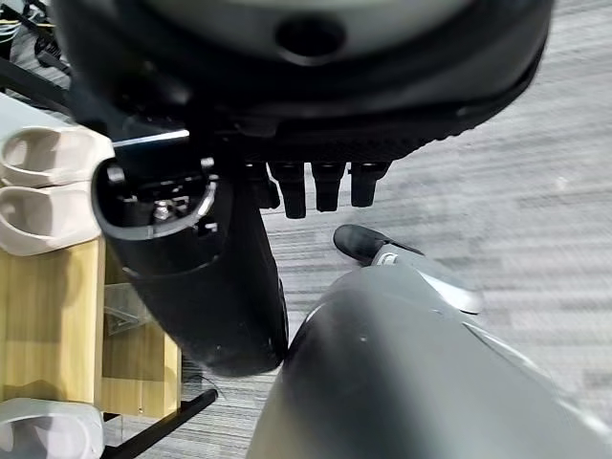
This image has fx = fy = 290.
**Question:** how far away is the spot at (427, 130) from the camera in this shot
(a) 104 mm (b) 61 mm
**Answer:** (b) 61 mm

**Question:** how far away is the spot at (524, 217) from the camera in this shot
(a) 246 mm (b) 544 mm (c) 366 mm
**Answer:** (b) 544 mm

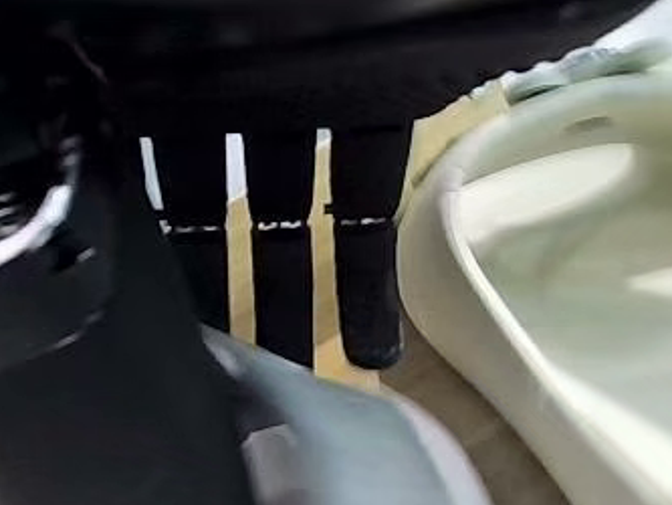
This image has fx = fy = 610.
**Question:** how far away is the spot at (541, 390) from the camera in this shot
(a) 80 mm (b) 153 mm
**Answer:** (b) 153 mm

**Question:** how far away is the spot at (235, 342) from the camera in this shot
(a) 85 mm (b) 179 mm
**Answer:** (a) 85 mm

